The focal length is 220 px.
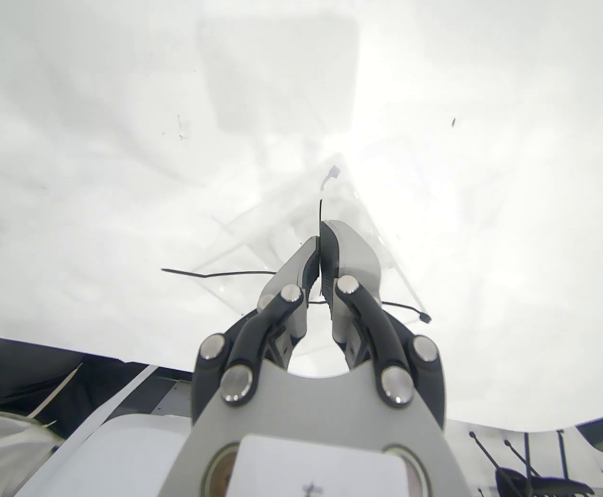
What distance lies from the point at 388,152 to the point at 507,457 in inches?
139.97

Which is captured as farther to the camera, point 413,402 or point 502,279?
point 502,279

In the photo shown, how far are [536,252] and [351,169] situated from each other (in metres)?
0.141

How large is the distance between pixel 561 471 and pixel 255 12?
3744 millimetres

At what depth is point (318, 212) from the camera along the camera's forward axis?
0.132m

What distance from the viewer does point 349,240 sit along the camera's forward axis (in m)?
0.100

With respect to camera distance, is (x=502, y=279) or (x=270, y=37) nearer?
(x=270, y=37)

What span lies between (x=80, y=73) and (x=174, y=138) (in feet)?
0.147

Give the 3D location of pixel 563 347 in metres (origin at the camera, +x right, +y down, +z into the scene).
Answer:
(0.251, 0.095, 0.187)

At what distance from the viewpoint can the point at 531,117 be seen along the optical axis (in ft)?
0.285

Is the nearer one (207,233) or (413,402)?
(413,402)

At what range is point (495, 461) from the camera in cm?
216.7

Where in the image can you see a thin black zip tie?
(321, 209)

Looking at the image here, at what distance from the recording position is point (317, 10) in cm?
7.7

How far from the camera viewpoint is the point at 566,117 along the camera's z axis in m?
0.085

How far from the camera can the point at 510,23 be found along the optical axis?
7.0 cm

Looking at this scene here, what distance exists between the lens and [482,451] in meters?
2.259

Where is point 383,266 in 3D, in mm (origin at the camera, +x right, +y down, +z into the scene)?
(61, 13, 153)

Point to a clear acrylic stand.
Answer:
(378, 250)
